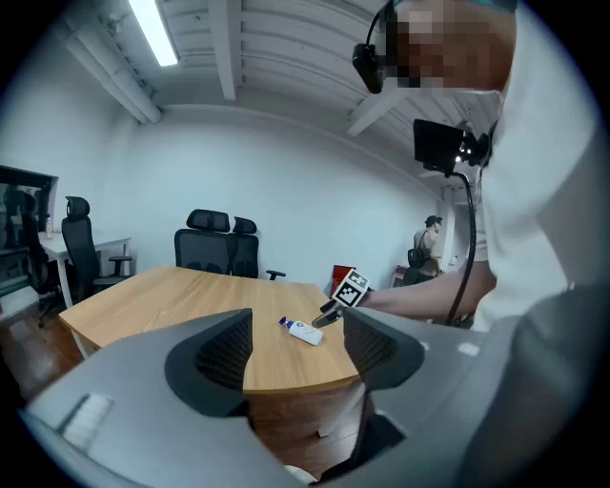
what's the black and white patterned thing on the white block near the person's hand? It's a square fiducial-style marker.
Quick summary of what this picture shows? A wide-angle gripper view of a white-walled office with a wooden table holding a small white and blue item, black chairs around the room, and a person in a white top reaching in from the right.
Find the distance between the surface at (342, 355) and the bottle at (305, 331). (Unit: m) 0.14 m
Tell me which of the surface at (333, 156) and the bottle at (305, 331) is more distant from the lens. the surface at (333, 156)
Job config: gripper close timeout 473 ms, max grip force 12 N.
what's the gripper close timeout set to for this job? The gripper close timeout is 473 ms.
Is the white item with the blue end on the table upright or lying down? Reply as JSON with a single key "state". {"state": "lying down"}
